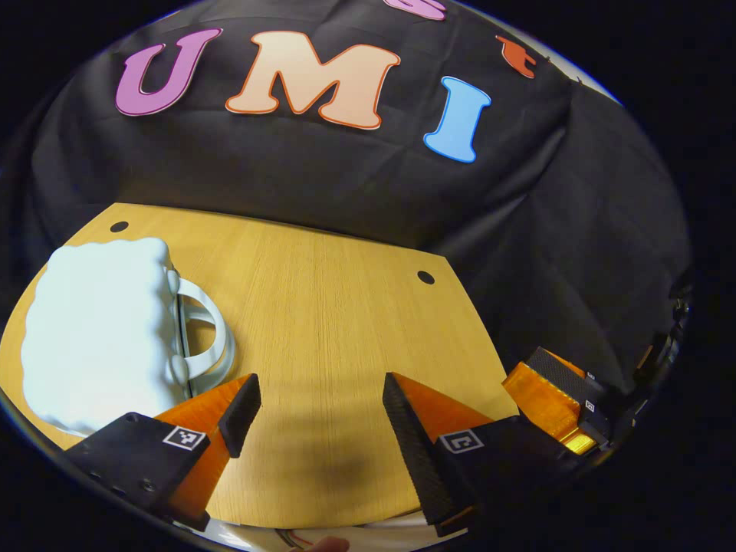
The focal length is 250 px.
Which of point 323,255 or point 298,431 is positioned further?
point 323,255

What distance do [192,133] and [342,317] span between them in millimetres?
564

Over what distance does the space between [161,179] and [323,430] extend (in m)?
0.707

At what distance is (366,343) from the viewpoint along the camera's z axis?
412mm

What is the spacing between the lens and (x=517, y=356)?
0.717 meters

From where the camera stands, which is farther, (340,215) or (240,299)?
(340,215)

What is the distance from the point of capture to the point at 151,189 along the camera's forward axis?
1.373 ft

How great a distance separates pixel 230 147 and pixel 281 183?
162 mm

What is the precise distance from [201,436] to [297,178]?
0.574m

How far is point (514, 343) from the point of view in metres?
0.747

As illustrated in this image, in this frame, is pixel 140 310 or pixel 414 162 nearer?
pixel 140 310

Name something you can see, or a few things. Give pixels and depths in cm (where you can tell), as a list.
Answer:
- round wooden table [327, 321]: 41.8 cm
- small pale blue-white hard-shell suitcase [97, 333]

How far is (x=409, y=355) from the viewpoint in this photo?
1.404 ft

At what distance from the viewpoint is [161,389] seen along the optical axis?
0.137 metres

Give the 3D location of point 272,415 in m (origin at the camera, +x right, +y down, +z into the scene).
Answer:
(-0.116, 0.209, 0.254)

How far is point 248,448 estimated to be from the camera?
0.663 feet

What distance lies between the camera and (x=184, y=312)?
274 mm

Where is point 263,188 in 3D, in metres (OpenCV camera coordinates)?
(-0.242, -0.242, 0.512)
